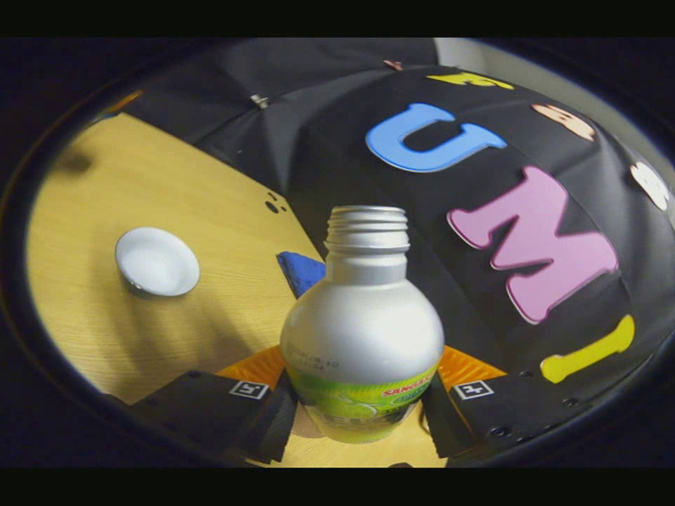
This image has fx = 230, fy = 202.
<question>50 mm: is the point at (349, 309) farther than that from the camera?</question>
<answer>Yes.</answer>
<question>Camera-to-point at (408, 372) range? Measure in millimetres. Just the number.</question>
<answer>73</answer>
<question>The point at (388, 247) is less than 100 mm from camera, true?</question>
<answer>Yes.</answer>
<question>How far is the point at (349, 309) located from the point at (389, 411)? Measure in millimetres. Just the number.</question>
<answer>64</answer>
